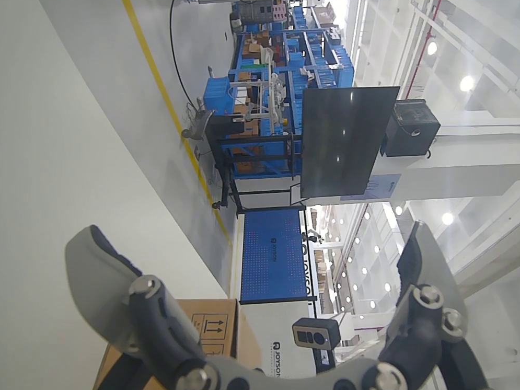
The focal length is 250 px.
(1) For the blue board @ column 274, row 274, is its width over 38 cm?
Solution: yes
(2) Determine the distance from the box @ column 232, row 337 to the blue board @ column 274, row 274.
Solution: approx. 323 cm
